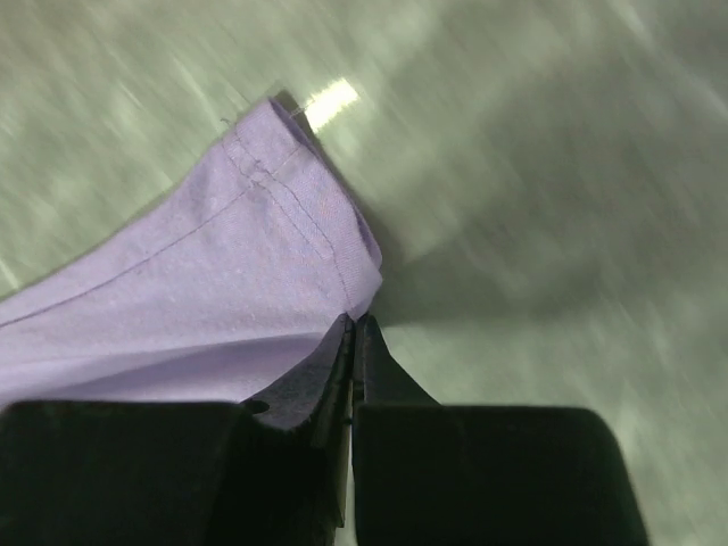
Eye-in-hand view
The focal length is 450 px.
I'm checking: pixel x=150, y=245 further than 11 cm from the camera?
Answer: Yep.
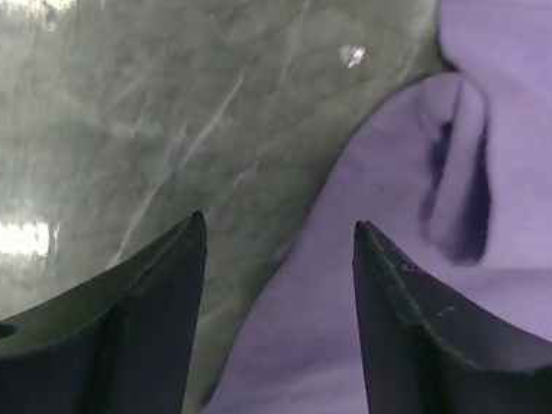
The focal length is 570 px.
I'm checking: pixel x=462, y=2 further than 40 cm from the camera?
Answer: Nope.
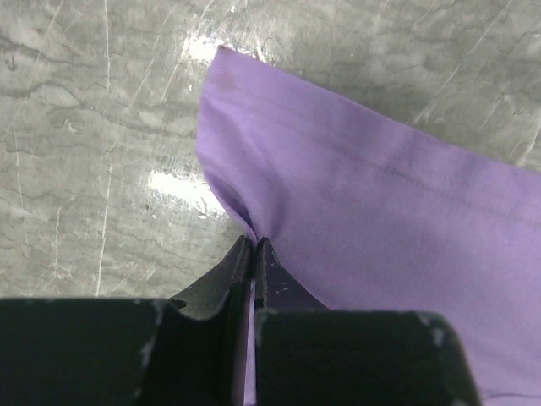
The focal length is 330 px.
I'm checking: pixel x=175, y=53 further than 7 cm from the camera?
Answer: Yep.
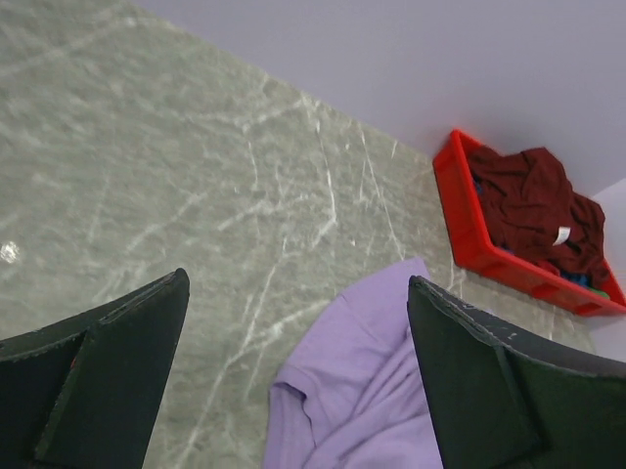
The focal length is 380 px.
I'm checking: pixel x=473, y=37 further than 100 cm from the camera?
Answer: Nope.
